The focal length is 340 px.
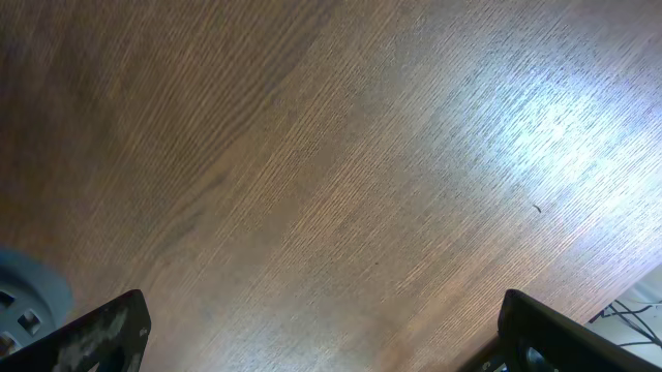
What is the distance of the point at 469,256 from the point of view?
0.299 metres

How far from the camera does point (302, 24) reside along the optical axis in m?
0.222

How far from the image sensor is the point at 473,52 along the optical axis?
233 millimetres

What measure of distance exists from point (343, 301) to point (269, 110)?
0.185 meters

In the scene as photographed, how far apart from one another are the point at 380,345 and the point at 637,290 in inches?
10.21

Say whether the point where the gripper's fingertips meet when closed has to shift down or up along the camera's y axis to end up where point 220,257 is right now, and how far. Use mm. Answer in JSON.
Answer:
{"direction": "down", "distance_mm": 28}

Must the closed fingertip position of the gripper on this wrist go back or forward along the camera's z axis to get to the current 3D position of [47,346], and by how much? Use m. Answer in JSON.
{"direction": "back", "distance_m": 0.032}

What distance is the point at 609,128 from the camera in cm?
26.0

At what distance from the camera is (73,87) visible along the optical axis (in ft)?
0.751

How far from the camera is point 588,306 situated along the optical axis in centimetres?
33.1

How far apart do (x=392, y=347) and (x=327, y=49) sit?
11.27 inches

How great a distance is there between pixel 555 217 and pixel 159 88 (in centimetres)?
33.4

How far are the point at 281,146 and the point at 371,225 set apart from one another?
0.328 feet

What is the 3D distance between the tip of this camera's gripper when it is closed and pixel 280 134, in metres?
0.173

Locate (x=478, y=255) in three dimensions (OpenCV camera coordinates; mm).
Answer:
(135, 64, 300)

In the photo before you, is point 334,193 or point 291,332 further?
point 291,332

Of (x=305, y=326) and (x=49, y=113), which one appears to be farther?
(x=305, y=326)

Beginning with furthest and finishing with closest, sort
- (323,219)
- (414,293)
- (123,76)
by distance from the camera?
(414,293)
(323,219)
(123,76)

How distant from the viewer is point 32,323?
24.1cm

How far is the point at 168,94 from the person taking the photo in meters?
0.234

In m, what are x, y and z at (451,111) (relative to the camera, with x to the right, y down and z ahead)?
(0.092, -0.055, 0.248)

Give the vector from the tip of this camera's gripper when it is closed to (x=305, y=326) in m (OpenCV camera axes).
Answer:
(-0.021, 0.100, 0.225)

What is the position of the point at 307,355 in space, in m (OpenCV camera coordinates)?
(-0.020, 0.172, 0.334)

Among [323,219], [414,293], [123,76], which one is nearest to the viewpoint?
[123,76]

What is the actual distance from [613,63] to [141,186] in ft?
1.193

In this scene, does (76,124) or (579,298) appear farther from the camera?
(579,298)

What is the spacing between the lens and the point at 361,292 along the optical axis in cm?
30.8
